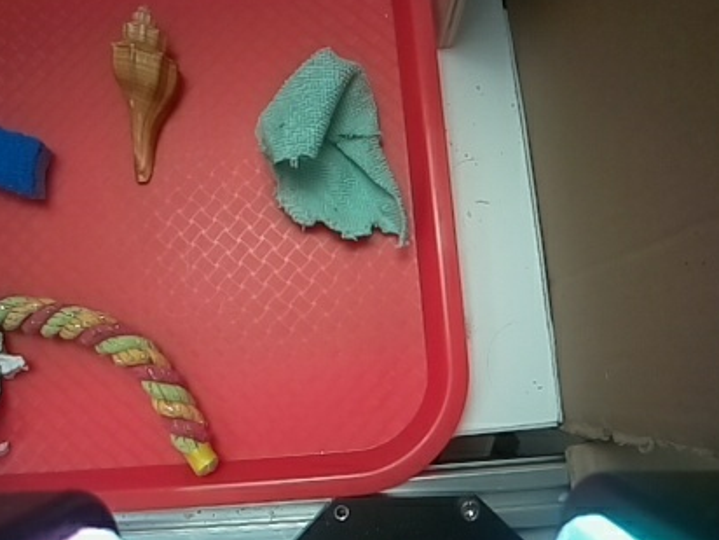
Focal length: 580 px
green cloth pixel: (335, 144)
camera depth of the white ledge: 0.32 metres
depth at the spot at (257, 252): 0.31 metres
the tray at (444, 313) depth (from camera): 0.30 metres
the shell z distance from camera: 0.30 metres
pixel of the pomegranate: not in view
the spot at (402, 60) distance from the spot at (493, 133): 0.06 metres
